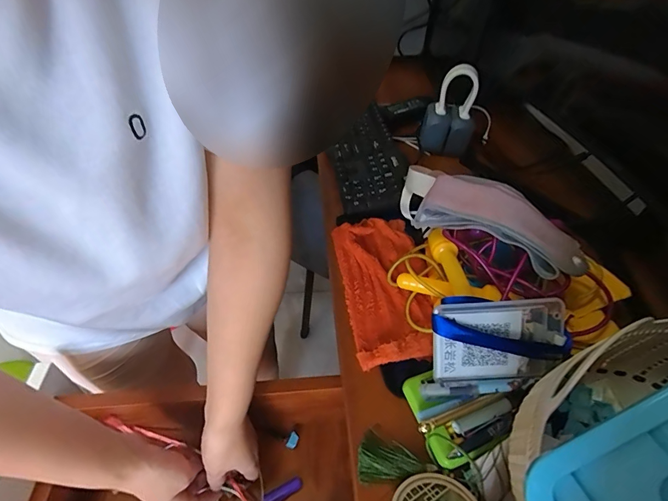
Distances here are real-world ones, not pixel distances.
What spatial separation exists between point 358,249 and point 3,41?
17.11 inches

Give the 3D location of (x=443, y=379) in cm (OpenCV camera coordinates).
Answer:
(11.7, 13.8, 39.3)

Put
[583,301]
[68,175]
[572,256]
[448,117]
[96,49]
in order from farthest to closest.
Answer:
[448,117] → [583,301] → [572,256] → [68,175] → [96,49]

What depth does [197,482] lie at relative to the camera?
0.46 meters

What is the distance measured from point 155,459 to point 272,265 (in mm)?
240

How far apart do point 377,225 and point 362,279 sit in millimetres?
111

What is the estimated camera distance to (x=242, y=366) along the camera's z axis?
14.05 inches

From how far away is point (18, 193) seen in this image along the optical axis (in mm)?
196

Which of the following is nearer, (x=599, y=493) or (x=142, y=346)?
(x=599, y=493)

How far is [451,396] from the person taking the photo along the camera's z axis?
1.256 feet

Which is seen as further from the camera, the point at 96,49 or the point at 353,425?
the point at 353,425

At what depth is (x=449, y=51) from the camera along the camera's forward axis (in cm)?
109.0

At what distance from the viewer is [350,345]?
0.46 m

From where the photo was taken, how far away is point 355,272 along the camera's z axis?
0.53 m

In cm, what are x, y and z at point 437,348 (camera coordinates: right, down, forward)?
(11.0, 10.4, 38.9)

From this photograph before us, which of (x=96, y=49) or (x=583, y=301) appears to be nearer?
(x=96, y=49)

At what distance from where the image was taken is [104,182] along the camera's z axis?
8.34 inches

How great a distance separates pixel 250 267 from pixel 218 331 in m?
0.08

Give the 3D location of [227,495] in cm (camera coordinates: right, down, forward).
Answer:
(-13.8, 31.7, 47.6)

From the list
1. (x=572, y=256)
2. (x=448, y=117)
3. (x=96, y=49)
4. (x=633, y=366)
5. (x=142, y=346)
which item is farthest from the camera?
(x=448, y=117)

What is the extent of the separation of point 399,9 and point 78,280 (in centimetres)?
115.8

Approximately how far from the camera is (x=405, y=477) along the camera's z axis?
1.144 feet

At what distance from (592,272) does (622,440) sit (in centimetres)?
32.3
